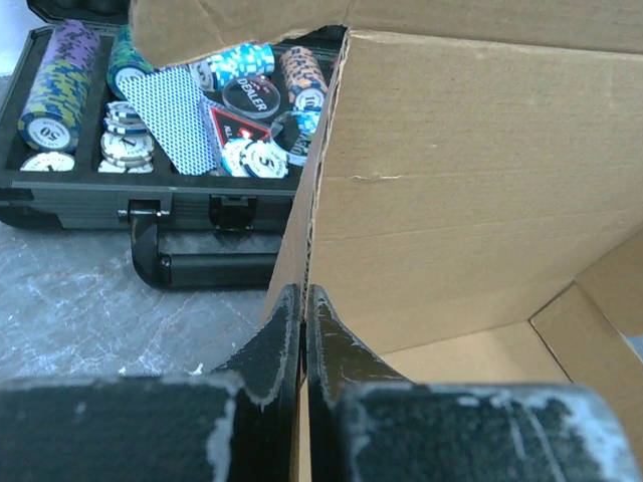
the spot at pixel <507, 51> observed depth = 5 inches
the spot at pixel <79, 357>–the spot at pixel <545, 159> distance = 11 inches
shallower of the spot at pixel <565, 211> and the spot at pixel <287, 110> = The spot at pixel <565, 211>
the spot at pixel <281, 156> vs the spot at pixel <79, 357> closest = The spot at pixel <79, 357>
sensor-to-spot at pixel <545, 159> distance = 7 inches
the spot at pixel <387, 258> distance from lens = 8 inches
straight-line distance the spot at pixel <507, 51> to the spot at pixel <281, 156> = 10 inches
